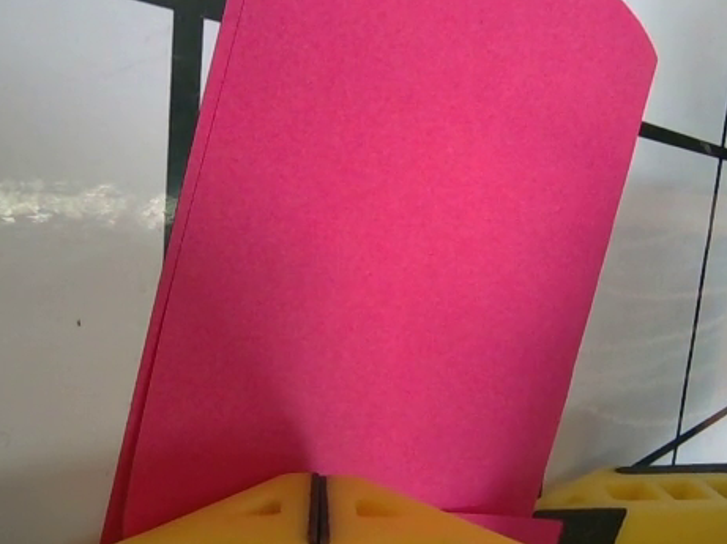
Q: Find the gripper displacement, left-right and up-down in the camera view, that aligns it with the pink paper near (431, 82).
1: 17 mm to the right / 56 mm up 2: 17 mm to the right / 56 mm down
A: 1
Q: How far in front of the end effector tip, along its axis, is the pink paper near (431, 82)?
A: 32 mm.
